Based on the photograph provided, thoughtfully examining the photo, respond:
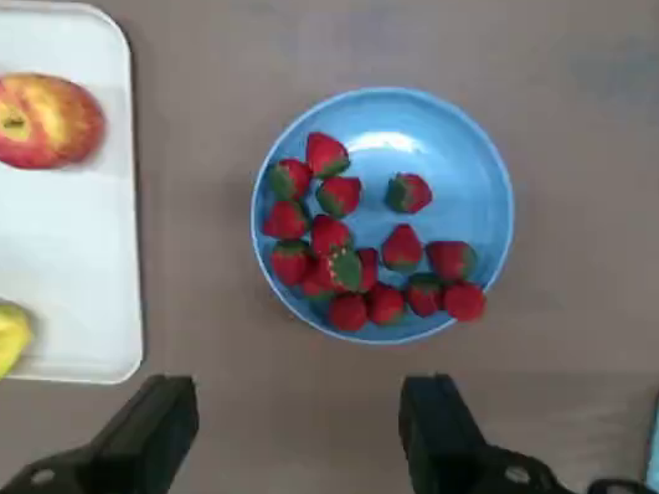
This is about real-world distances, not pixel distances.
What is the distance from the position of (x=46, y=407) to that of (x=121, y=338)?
105 mm

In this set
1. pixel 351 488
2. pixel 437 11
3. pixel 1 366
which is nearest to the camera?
pixel 437 11

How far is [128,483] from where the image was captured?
0.095 metres

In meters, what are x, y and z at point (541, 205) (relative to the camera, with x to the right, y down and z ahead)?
(0.169, -0.033, 0.380)

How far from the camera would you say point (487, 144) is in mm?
343

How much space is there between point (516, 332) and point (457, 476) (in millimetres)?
340

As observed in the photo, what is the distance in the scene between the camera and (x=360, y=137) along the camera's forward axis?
14.45 inches

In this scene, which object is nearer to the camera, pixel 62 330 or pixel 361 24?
pixel 361 24

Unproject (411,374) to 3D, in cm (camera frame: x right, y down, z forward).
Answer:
(7.2, 11.1, 42.3)

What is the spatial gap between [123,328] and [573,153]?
39.9 centimetres

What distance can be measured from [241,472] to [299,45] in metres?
0.381

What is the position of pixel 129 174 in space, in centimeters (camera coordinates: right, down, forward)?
(-15.9, -5.8, 38.0)

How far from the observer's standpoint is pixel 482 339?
1.354 ft

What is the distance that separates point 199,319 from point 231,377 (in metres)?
0.061

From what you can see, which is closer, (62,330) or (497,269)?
(497,269)

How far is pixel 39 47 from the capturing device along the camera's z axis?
1.173 ft

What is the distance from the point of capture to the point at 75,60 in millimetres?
359

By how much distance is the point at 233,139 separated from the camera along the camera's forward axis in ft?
1.229

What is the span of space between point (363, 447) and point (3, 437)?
1.102 feet

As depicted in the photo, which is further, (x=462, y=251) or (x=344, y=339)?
(x=344, y=339)

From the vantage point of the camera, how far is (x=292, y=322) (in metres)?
0.413

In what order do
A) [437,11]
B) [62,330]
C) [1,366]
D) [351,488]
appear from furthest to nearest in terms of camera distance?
1. [351,488]
2. [62,330]
3. [1,366]
4. [437,11]

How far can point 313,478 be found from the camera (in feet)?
1.490
